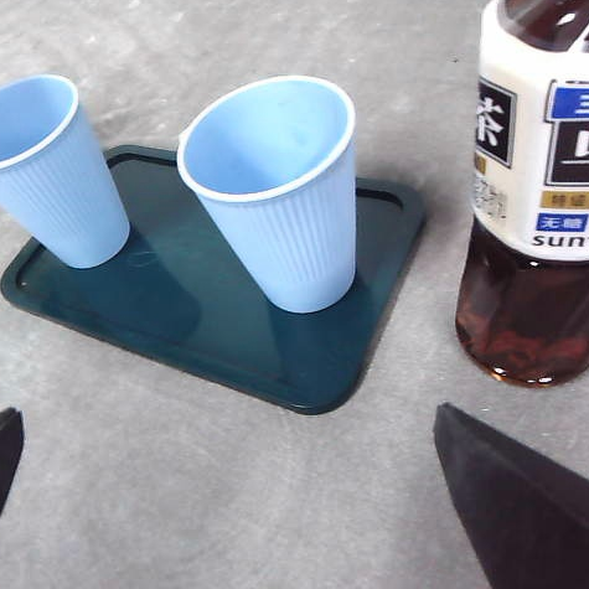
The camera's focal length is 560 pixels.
the tray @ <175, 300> lateral offset from the jaws ... 3.3 cm left
tool tip to the bottle @ <536, 296> ... 14.4 cm
the tray ahead of fingertips along the tool axis ... 21.8 cm
